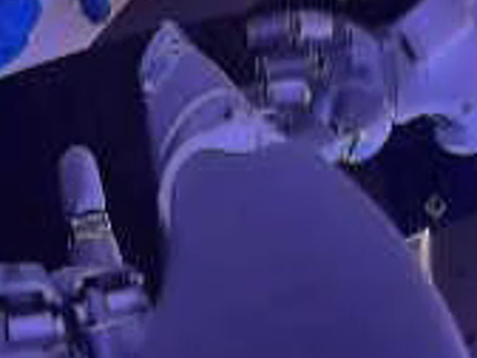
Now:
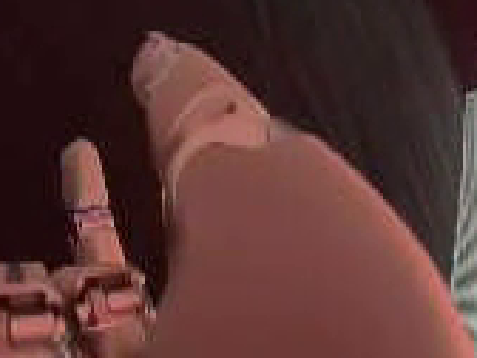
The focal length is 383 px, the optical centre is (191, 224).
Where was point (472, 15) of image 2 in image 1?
[414, 165]
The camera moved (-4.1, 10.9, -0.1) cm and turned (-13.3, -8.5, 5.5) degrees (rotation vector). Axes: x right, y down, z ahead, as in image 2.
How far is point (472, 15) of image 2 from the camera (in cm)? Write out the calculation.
In image 1: (414, 165)
Lens distortion: too large to triangulate
Depth: about 213.3 cm
